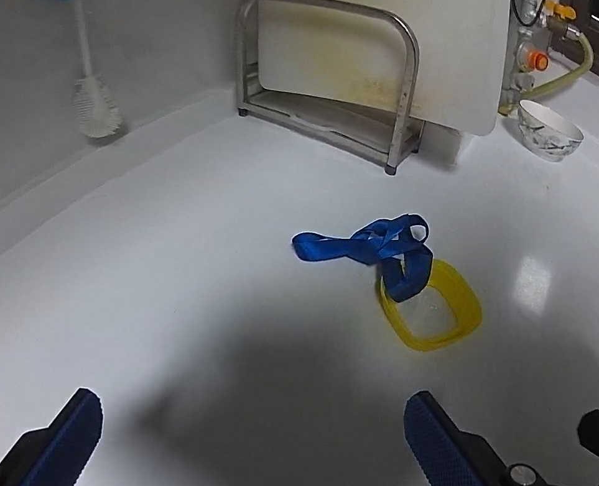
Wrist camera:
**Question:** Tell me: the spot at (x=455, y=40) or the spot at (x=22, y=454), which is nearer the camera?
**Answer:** The spot at (x=22, y=454)

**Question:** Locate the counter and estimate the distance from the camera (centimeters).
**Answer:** (x=191, y=256), 28.8 cm

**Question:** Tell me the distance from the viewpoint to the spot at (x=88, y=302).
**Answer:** 24.7 cm

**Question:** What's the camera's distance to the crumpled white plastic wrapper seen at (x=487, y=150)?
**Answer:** This image doesn't seem to have a crumpled white plastic wrapper in it.

